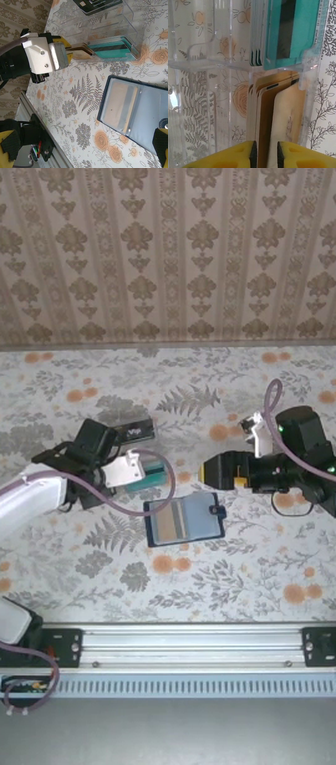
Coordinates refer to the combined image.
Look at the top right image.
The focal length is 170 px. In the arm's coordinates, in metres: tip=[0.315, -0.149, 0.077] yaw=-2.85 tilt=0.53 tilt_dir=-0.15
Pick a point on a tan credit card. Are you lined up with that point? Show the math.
Tan credit card: at (290, 113)
Spot straight below the gripper: (281, 132)
Error right in the picture ~ 0.002 m
Error up in the picture ~ 0.011 m
Picture right, in the arm's axes = (cos(yaw), sin(yaw)) = (cos(-2.85), sin(-2.85)) = (-0.958, -0.287)
Picture up, in the arm's axes = (-sin(yaw), cos(yaw)) = (0.287, -0.958)
Move = error right * picture right + error up * picture up = 0.002 * (-0.958, -0.287) + 0.011 * (0.287, -0.958) = (0.001, -0.011) m
New position = tip + move = (0.315, -0.149) + (0.001, -0.011) = (0.316, -0.160) m
Distance to move = sqrt(0.001**2 + (-0.011)**2) = 0.011 m
Lined up (within 0.02 m)? 0.011 < 0.02, so yes
